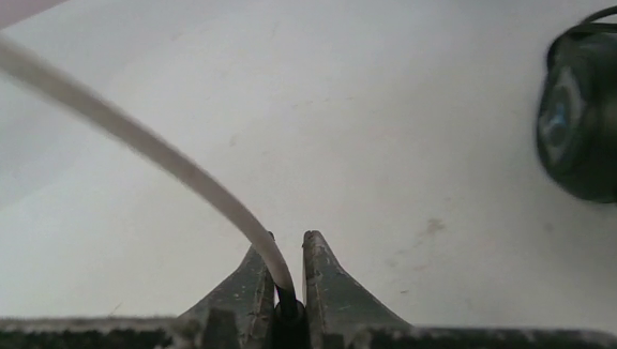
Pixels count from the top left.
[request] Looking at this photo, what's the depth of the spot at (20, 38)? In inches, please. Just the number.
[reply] 19.9
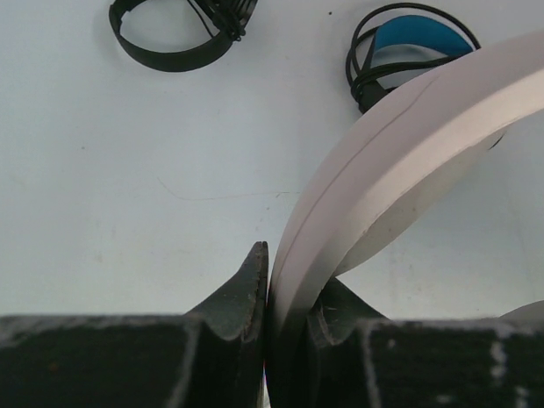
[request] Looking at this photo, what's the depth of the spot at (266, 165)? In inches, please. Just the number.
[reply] 17.8
